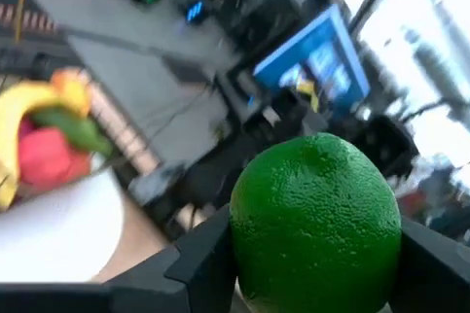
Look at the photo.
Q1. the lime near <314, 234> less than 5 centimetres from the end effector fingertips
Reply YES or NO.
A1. YES

